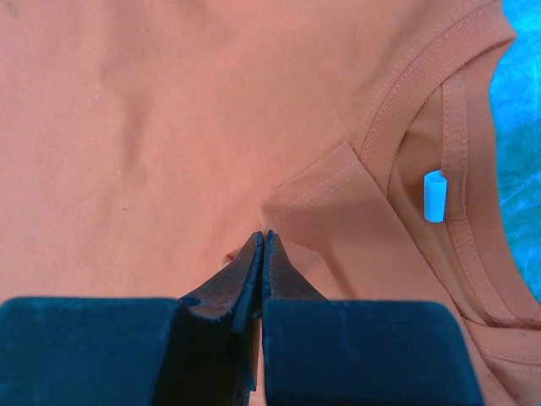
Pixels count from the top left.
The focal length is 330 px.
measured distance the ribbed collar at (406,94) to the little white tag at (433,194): 0.055 m.
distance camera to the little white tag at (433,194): 0.176 m.
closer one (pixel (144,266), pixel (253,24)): Pixel (253,24).
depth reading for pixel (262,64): 0.187 m.
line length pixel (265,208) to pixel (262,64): 0.082 m.
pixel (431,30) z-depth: 0.173 m.
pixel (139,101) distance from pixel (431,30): 0.167 m.
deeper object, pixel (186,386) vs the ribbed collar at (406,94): The ribbed collar at (406,94).
